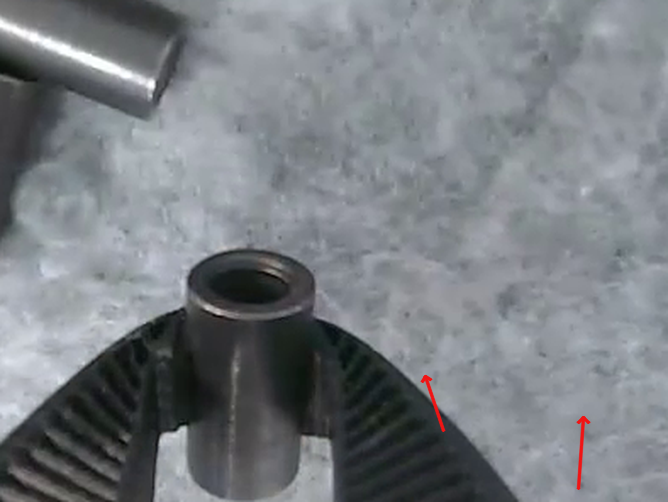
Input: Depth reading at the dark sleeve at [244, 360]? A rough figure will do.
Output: 11 cm
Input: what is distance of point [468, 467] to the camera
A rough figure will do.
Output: 10 cm
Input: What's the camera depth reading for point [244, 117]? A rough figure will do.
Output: 13 cm
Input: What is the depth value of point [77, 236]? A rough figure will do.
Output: 14 cm
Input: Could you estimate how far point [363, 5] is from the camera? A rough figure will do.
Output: 13 cm
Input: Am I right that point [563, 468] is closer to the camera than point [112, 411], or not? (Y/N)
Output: N
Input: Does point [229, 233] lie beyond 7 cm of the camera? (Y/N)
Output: Y
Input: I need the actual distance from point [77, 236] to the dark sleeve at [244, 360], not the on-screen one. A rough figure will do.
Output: 5 cm
